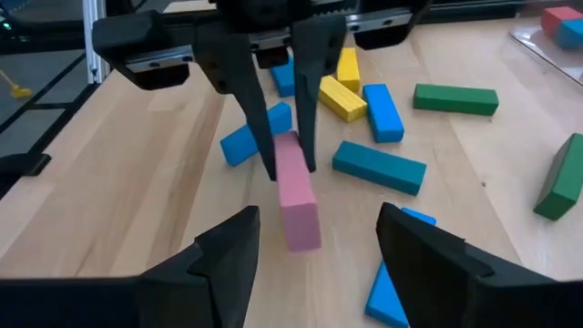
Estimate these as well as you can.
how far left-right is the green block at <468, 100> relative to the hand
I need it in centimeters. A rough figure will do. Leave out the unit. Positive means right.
+16
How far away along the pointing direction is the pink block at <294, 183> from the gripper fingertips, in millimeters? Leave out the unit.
19
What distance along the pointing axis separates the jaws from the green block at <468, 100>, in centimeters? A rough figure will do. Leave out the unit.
19
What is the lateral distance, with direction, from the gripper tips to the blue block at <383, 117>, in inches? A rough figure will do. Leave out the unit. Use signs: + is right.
+3
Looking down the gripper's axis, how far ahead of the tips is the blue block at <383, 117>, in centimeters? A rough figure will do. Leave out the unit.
18
